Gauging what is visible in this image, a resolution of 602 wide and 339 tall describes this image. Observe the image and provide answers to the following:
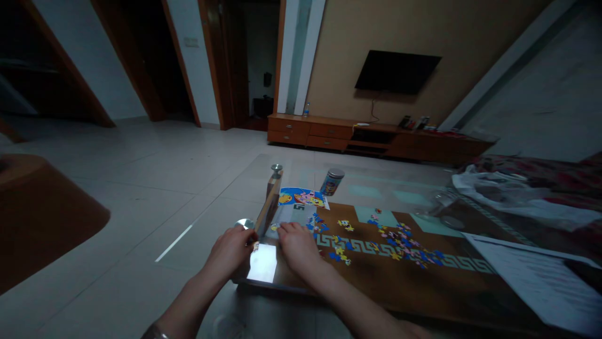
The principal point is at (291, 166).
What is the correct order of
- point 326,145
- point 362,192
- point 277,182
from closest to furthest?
1. point 277,182
2. point 362,192
3. point 326,145

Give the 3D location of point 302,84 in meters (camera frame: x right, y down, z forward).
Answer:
(0.125, -1.225, 1.647)

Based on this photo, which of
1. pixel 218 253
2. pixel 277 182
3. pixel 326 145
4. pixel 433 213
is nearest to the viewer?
pixel 218 253

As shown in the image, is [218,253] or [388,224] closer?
[218,253]

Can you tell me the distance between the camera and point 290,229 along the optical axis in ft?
1.03

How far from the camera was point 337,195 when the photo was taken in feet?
2.95

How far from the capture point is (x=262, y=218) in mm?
481

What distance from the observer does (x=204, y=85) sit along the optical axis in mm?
1767

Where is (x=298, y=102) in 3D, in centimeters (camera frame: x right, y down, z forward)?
(9.3, -102.4, 175.5)

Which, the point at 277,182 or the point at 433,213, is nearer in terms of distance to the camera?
the point at 433,213

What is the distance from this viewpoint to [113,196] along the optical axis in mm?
899

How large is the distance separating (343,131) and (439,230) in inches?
55.27

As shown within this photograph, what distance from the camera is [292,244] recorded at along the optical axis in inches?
10.70

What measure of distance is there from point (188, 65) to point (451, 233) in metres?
2.69

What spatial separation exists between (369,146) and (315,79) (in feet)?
3.81

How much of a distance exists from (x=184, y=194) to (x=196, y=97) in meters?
1.77

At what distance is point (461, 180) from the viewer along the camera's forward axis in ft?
2.10

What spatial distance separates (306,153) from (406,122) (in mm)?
1362

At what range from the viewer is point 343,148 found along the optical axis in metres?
1.75

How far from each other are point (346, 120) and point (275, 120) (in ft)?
2.79

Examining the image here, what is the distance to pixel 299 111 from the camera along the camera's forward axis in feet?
5.97

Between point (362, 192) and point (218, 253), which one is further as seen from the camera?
point (362, 192)

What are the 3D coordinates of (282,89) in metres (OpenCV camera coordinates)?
(-0.104, -1.183, 1.674)
